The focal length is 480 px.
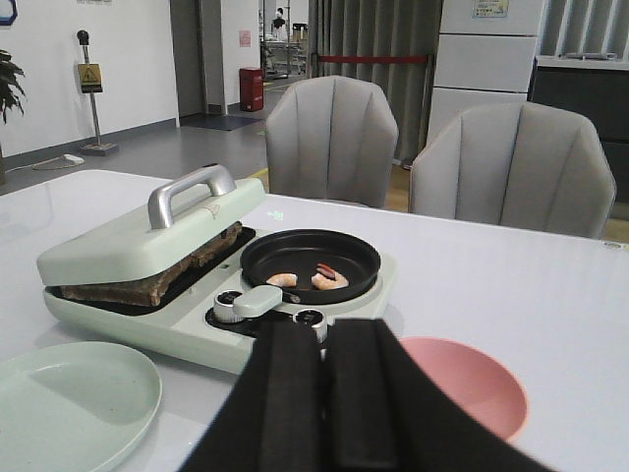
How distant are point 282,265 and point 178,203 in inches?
5.89

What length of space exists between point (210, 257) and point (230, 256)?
0.084ft

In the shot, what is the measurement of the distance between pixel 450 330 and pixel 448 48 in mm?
2792

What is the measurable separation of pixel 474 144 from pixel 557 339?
0.823 meters

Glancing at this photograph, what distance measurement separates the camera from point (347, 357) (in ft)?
0.313

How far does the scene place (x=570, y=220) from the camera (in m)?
1.168

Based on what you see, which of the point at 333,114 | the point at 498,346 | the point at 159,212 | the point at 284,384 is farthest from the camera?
the point at 333,114

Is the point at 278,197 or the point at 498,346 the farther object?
the point at 278,197

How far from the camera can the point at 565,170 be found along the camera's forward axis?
1.188 meters

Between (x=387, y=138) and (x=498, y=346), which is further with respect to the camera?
(x=387, y=138)

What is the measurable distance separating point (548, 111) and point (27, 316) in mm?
1234

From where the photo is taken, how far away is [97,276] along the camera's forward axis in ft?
1.562

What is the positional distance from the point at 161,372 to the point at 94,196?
61.1cm

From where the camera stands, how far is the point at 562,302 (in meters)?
0.642

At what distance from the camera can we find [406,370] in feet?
0.287

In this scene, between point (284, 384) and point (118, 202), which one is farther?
point (118, 202)

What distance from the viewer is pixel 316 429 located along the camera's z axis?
77 mm

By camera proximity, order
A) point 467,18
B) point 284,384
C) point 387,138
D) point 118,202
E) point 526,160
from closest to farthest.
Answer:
point 284,384, point 118,202, point 526,160, point 387,138, point 467,18

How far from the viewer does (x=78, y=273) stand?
48.7 cm

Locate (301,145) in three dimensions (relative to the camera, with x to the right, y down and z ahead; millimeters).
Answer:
(-40, -301, 1828)

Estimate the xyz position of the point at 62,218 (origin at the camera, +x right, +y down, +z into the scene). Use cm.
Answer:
(-44.7, -1.1, 87.4)

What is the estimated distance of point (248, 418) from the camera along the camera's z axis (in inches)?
3.04

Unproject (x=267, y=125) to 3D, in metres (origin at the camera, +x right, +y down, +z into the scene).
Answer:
(-0.160, -0.361, 1.761)
